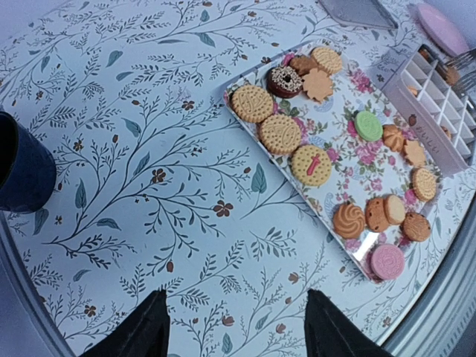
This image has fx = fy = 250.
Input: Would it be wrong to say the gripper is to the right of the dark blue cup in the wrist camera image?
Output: no
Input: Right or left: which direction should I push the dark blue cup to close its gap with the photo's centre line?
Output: right
